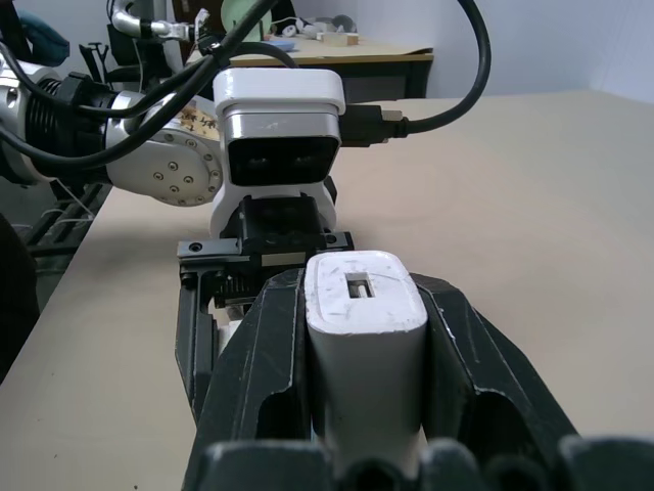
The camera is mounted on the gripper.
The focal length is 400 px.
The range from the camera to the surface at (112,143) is 9 in.
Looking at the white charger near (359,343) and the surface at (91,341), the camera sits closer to the white charger near (359,343).
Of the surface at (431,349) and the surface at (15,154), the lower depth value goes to the surface at (431,349).
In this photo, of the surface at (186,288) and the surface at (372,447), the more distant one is the surface at (186,288).
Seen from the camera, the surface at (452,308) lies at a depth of 3 in.
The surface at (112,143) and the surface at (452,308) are 9 in apart.
